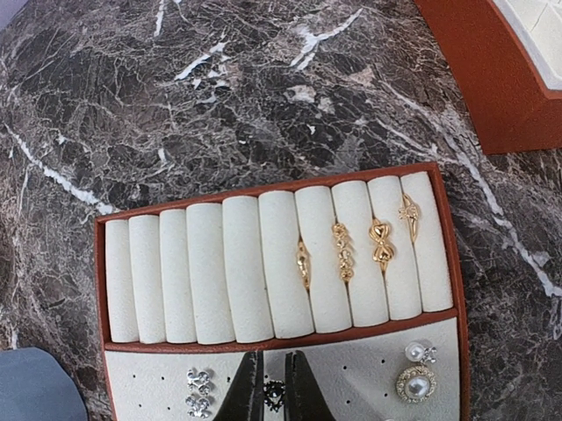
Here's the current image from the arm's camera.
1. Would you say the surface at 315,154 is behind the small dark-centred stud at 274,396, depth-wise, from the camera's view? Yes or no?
Yes.
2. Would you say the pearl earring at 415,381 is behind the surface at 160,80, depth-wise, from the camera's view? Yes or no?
No.
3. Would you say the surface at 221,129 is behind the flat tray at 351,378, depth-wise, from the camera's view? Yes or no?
Yes.
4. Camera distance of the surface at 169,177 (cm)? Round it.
15 centimetres.
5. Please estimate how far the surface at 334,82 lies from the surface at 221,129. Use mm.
65 millimetres.
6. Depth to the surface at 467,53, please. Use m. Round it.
0.12 metres.
